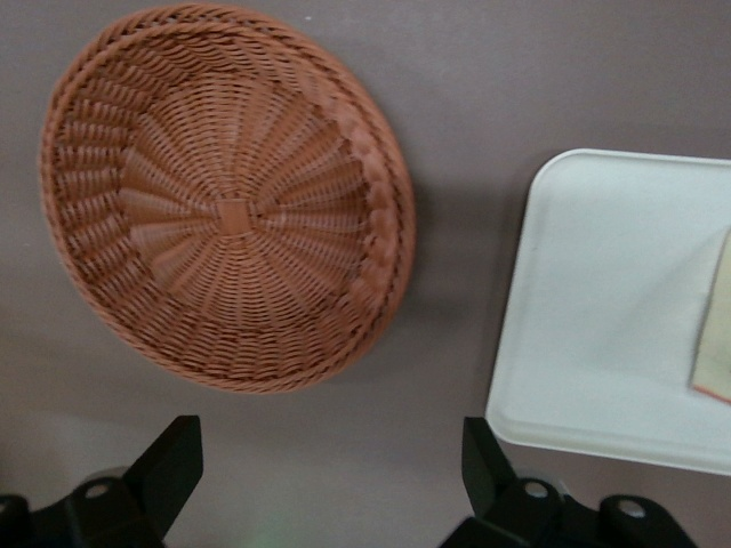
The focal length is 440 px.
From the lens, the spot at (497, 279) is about 37cm away.
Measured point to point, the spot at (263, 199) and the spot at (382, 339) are 16cm apart.
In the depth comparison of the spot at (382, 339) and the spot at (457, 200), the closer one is the spot at (457, 200).
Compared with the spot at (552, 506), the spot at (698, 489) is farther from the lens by 31cm.
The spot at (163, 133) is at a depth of 35cm.
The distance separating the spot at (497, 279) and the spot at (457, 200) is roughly 7cm.
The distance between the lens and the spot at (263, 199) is 36cm.
